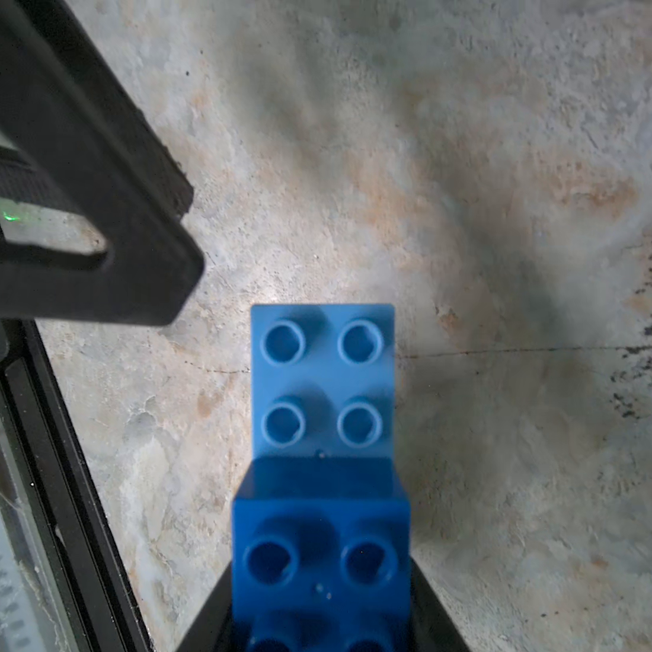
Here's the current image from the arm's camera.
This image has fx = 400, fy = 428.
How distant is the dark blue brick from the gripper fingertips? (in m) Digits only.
0.027
